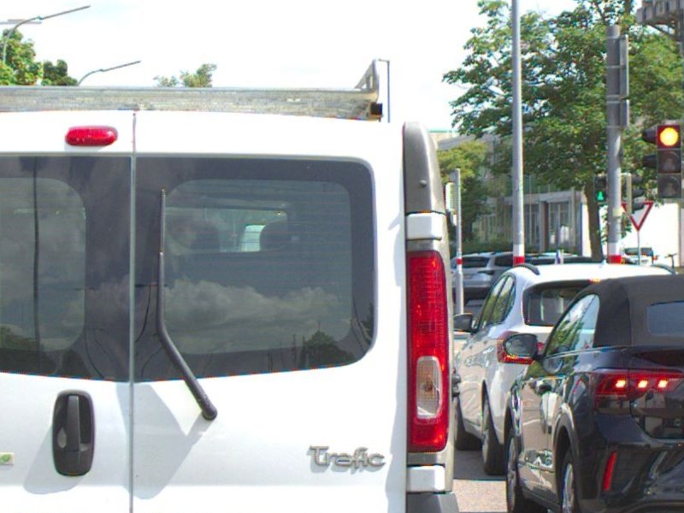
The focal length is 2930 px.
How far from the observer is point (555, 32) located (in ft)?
244

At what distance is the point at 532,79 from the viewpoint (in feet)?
250

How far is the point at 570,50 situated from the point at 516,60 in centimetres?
139

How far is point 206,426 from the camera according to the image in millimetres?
7965

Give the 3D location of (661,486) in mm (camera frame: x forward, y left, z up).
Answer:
(14465, -1571, -1123)

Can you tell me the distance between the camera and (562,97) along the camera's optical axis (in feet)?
247

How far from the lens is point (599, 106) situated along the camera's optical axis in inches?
2872

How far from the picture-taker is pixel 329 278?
406 inches

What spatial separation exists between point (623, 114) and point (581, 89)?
3089 millimetres

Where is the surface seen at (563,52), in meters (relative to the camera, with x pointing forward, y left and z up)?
(74.11, -5.57, 5.09)

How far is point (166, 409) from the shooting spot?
7994 millimetres

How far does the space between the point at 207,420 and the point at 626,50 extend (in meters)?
66.3

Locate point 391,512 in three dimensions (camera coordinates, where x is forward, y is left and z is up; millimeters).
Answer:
(8060, -135, -701)

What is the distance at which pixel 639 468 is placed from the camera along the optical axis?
47.8ft

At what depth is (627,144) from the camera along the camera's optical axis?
246 ft

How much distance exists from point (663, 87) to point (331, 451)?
217 ft
